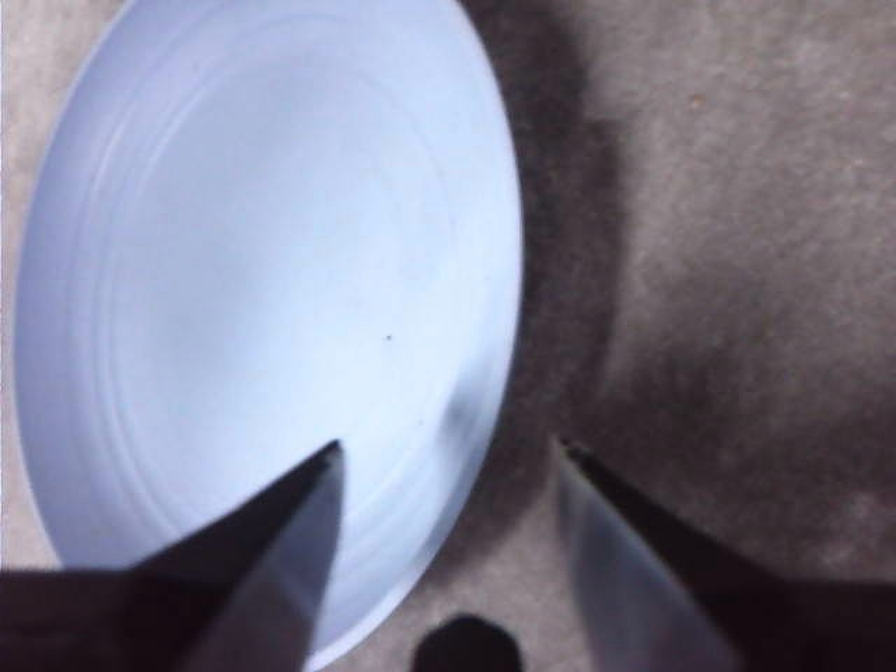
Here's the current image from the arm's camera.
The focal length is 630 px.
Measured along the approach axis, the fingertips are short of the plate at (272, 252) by 6.7 centimeters.
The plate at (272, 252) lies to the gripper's left.
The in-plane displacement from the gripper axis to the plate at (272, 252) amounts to 5.5 centimeters left and 2.8 centimeters up.
